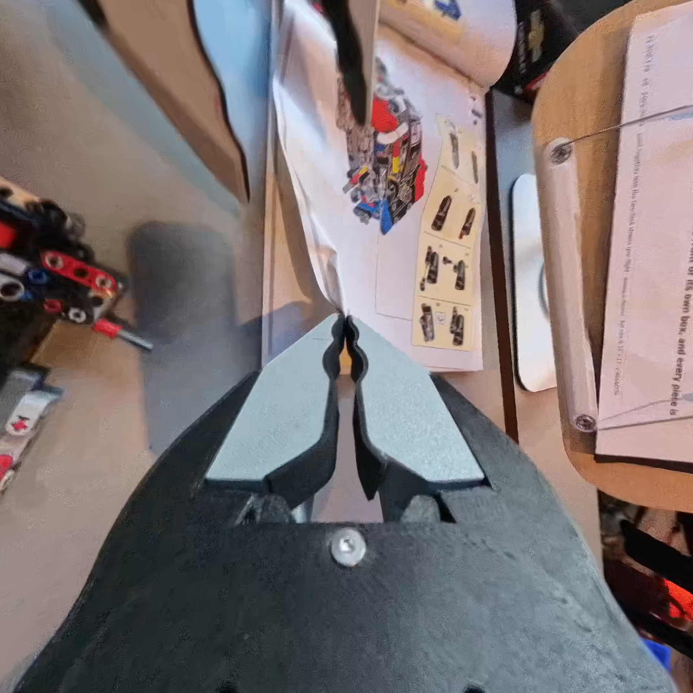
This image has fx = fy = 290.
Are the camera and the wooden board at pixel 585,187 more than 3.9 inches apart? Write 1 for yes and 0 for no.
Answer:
1
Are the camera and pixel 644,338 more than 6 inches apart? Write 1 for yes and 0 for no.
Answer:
1
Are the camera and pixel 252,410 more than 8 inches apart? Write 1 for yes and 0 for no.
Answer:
0
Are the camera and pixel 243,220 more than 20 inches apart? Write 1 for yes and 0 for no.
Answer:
0
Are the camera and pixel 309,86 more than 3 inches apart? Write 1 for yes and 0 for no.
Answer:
1
